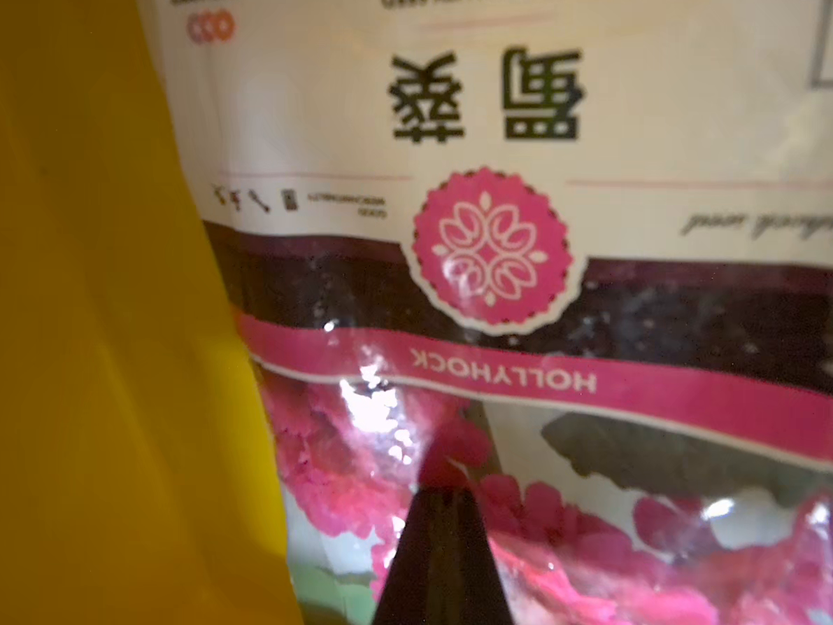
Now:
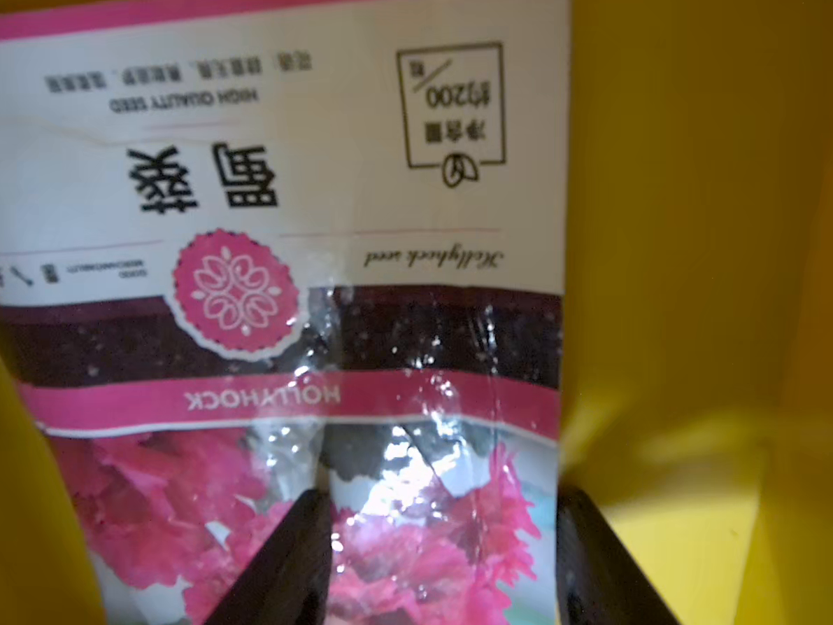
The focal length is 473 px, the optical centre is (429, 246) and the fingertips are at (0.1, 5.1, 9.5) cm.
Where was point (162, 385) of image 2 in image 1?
[387, 336]
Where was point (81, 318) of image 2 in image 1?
[314, 252]
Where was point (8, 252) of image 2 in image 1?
[248, 173]
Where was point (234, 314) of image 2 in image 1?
[479, 279]
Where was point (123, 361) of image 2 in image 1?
[351, 304]
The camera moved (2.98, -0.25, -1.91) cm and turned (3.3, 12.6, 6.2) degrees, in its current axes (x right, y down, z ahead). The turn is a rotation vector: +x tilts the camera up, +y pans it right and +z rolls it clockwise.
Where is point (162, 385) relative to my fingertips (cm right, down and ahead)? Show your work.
Match in image 1: (387, 336)
Lens distortion: small
Without the rotation = (387, 336) rotated by (-3.3, -12.6, -6.2) degrees = (289, 379)
Shift in x = 289 − 162 = 127 px
Pixels from centre = 289 − 429 = -140 px
Depth = (focal length × move right − pixels from centre × move ahead) ÷ shift = (473 × 2.98 − (-140) × (-1.91)) ÷ 127 = (1409.54 − 267.4) ÷ 127 = 1142.14 ÷ 127 = 9.0 cm
Right of the camera = (x − centre x) × depth ÷ focal length = (162 − 429) × 9.0 ÷ 473 = -5.1 cm
Down from the camera = (y − centre y) × depth ÷ focal length = (385 − 246) × 9.0 ÷ 473 = 2.6 cm
Offset = (right, down, depth) − fingertips = (-5.1, 2.6, 9.0) − (0.1, 5.1, 9.5) = (-5.2, -2.5, -0.5) cm
Between the fingers? no
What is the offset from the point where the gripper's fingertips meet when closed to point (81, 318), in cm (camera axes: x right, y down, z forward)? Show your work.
Match in image 1: (314, 252)
Lens distortion: small
Without the rotation = (314, 252) rotated by (-3.3, -12.6, -6.2) degrees = (198, 300)
Shift in x = 198 − 81 = 117 px
Pixels from centre = 198 − 429 = -231 px
Depth = (focal length × move right − pixels from centre × move ahead) ÷ shift = (473 × 2.98 − (-231) × (-1.91)) ÷ 117 = (1409.54 − 441.21) ÷ 117 = 968.33 ÷ 117 = 8.3 cm
Right of the camera = (x − centre x) × depth ÷ focal length = (81 − 429) × 8.3 ÷ 473 = -6.1 cm
Down from the camera = (y − centre y) × depth ÷ focal length = (318 − 246) × 8.3 ÷ 473 = 1.3 cm
Offset = (right, down, depth) − fingertips = (-6.1, 1.3, 8.3) − (0.1, 5.1, 9.5) = (-6.2, -3.8, -1.2) cm
Between the fingers? no
